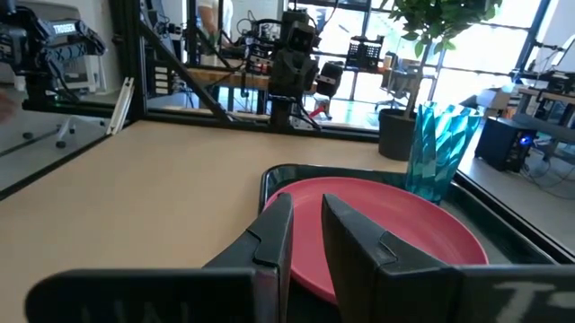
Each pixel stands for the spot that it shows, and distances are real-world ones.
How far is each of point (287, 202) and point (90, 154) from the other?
0.60m

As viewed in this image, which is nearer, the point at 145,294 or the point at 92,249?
the point at 145,294

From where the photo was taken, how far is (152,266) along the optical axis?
30.7cm

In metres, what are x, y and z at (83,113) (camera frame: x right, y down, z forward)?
(-0.575, -0.139, 0.809)

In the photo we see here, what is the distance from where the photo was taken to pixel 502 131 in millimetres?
3447

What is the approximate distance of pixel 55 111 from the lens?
823 mm

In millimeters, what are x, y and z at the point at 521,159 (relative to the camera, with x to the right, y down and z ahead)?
(2829, -42, 3461)

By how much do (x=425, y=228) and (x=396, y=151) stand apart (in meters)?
0.33

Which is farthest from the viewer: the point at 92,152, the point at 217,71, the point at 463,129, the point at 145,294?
the point at 217,71

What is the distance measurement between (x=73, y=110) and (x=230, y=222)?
2.317ft

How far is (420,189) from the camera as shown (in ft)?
1.64

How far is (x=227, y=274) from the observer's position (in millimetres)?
33

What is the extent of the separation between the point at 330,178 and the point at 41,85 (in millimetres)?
875

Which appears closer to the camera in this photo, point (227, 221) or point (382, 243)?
point (382, 243)

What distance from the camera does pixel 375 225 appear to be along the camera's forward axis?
7.8 centimetres

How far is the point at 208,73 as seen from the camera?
5.929 feet

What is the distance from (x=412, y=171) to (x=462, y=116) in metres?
0.12

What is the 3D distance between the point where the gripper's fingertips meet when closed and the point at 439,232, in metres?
0.34

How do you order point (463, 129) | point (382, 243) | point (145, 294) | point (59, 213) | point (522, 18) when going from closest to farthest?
point (145, 294), point (382, 243), point (59, 213), point (463, 129), point (522, 18)

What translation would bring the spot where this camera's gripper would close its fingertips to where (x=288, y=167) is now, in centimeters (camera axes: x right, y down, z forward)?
(-0.8, -1.0, 43.1)

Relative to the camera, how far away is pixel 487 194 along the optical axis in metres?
0.54

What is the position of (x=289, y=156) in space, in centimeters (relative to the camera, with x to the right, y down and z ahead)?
(0.5, -1.4, 64.3)

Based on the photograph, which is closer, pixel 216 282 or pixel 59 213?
pixel 216 282

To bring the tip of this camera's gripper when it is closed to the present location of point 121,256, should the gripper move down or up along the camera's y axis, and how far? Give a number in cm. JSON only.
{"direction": "down", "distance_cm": 8.5}

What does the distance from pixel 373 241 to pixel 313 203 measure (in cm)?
36.4

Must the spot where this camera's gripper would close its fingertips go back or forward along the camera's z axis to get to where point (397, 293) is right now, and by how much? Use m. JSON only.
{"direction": "back", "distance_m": 0.055}

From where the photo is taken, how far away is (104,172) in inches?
19.47
